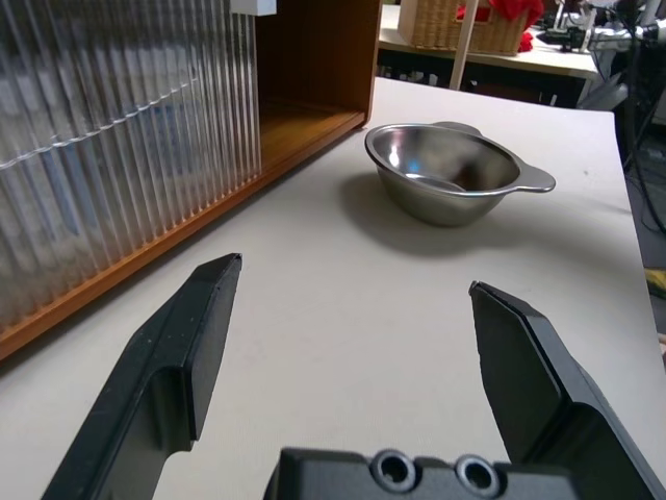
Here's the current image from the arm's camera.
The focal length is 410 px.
Between the spot at (4, 261) and the spot at (218, 175), the one closer to the camera is the spot at (4, 261).
The distance from the spot at (272, 225) to the spot at (4, 261) is 17.1 cm.
The camera is separated from the spot at (46, 39) by 17.4 cm.
